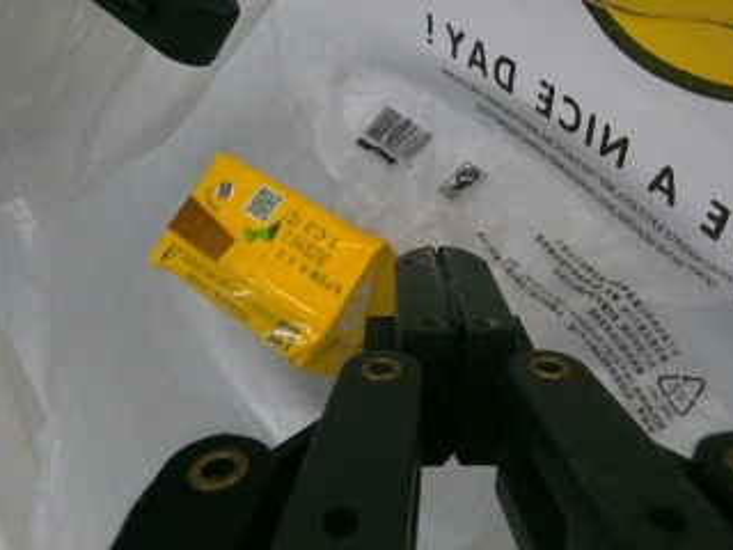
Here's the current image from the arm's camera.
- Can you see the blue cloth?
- no
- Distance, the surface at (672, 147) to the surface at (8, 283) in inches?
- 14.5 inches
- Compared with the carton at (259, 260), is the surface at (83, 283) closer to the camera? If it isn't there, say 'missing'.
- no
